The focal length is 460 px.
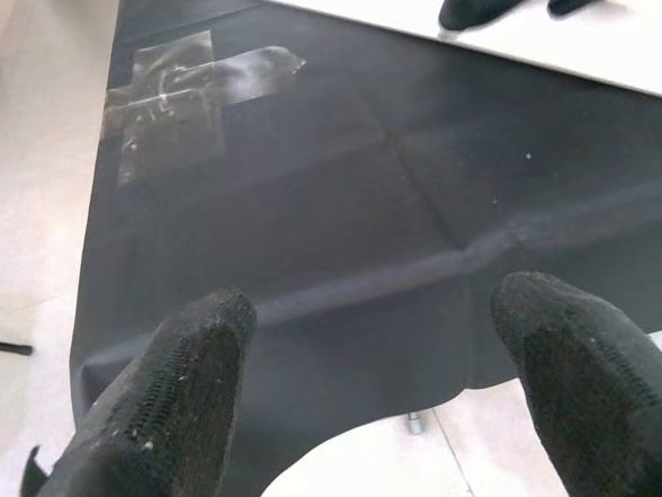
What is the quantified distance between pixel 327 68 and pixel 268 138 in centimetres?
7.6

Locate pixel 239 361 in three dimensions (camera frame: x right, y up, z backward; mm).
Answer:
(-17, -21, -87)

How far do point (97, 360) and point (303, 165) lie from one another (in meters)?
0.143

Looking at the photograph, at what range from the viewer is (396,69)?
302 millimetres

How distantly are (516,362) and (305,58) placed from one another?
29.3 cm

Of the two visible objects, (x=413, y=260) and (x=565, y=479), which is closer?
(x=565, y=479)

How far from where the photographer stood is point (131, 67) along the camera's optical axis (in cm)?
37.3

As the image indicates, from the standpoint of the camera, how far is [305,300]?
0.720 ft

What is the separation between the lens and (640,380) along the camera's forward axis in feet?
0.201

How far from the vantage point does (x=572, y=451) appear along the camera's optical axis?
2.83 inches

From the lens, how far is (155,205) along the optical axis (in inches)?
10.40

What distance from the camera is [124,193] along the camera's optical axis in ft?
0.904

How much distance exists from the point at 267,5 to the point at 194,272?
0.898ft

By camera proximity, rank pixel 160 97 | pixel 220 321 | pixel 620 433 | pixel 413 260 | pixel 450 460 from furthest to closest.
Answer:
pixel 450 460 > pixel 160 97 > pixel 413 260 > pixel 220 321 > pixel 620 433

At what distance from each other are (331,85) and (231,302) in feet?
0.798

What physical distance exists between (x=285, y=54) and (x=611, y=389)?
32.5cm

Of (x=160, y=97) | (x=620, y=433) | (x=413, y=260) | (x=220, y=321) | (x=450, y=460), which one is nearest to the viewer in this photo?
(x=620, y=433)

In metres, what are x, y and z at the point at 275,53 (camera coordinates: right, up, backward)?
(-0.041, 0.144, -0.340)

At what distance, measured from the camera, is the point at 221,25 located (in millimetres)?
388

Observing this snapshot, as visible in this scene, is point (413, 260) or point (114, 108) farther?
point (114, 108)

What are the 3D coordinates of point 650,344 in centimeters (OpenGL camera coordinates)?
(4.7, -1.4, -6.5)

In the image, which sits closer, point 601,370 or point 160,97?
point 601,370

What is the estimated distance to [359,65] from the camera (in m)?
0.311
